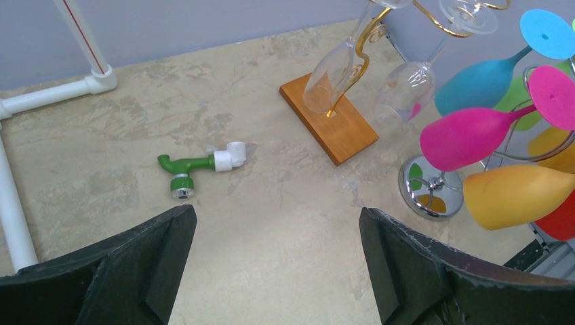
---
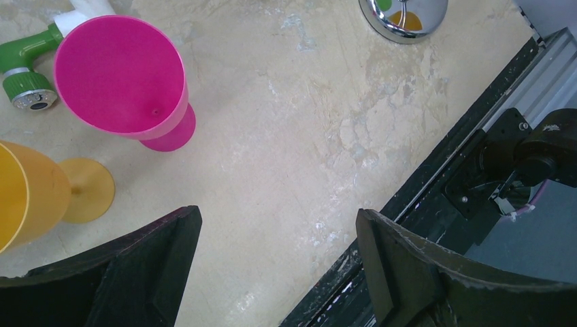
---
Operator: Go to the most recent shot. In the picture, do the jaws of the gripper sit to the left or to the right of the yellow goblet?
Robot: Right
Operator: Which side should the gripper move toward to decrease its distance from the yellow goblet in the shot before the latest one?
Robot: Right
